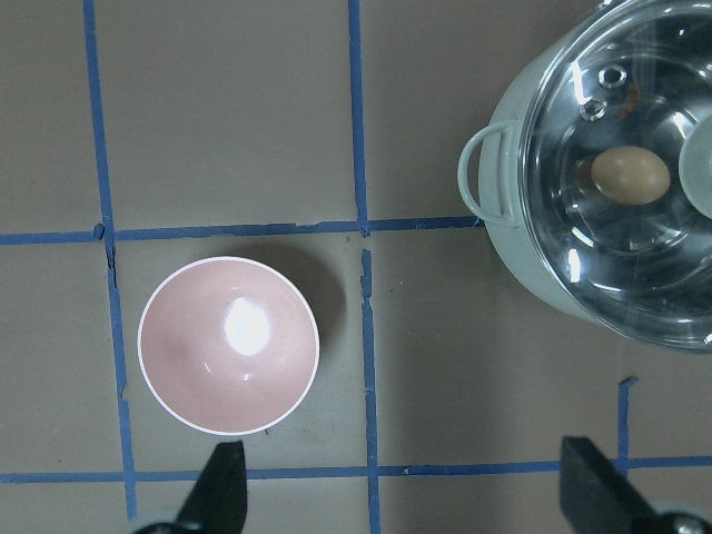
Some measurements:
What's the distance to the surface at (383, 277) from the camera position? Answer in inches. About 18.8 in
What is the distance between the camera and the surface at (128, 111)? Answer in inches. About 18.4 in
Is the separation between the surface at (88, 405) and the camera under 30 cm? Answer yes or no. No
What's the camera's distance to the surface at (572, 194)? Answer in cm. About 41.5 cm
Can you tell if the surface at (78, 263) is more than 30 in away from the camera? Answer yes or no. No
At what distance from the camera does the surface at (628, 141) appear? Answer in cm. About 41.5 cm
